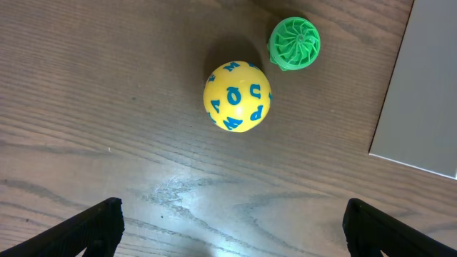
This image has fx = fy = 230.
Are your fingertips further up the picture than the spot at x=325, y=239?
Yes
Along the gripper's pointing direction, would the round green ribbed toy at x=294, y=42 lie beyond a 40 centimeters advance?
No
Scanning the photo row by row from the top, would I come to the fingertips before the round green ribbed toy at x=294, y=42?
No
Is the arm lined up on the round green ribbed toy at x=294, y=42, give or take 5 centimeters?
No
